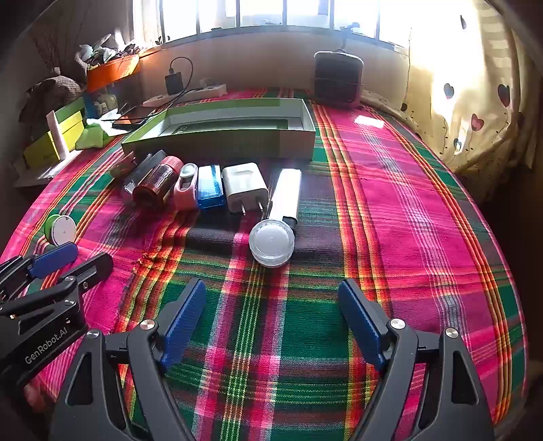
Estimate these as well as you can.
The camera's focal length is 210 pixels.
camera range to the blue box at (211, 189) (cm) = 16.5
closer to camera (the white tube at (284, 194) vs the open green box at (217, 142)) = white tube
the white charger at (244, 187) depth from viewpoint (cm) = 15.8
